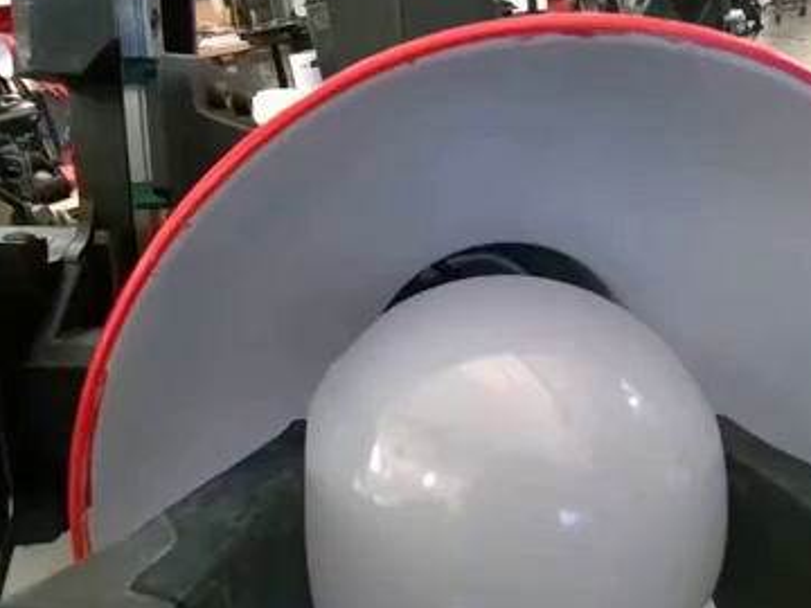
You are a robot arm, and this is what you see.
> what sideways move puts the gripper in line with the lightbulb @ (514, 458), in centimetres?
About 0.3 cm to the left.
